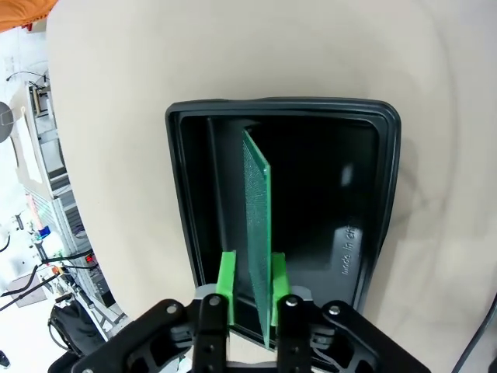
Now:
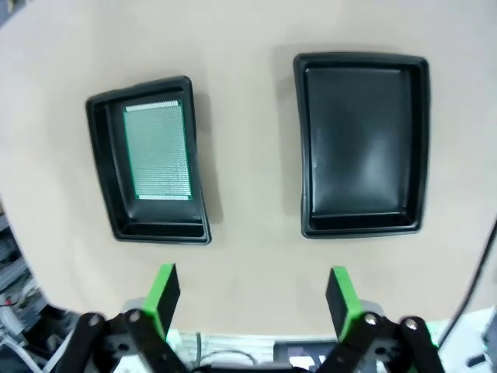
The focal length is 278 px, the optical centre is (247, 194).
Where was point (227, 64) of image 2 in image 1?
[467, 91]
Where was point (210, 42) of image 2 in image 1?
[433, 33]
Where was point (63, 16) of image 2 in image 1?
out of view
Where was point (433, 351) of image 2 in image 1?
on the gripper
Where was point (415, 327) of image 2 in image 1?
on the gripper
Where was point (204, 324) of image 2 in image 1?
out of view
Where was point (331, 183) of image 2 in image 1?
out of view
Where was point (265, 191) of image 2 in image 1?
[451, 323]
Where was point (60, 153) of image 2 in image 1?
[138, 170]
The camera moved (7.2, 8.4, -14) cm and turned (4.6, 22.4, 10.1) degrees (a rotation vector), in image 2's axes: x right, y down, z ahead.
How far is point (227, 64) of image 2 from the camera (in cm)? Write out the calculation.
In image 1: (467, 91)
Lens distortion: too large to triangulate
Depth ≈ 27.1 cm
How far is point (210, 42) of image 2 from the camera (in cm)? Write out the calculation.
In image 1: (433, 33)
Lens distortion: too large to triangulate
Depth ≈ 26.5 cm
